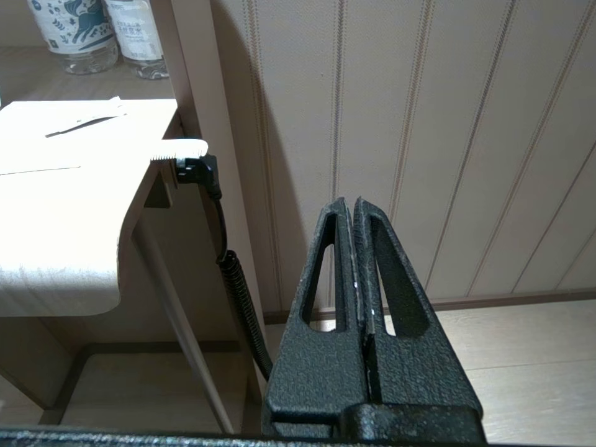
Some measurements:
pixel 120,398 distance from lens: 35.6 in
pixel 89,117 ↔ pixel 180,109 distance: 3.3 in
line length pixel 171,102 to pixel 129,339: 29.0 in
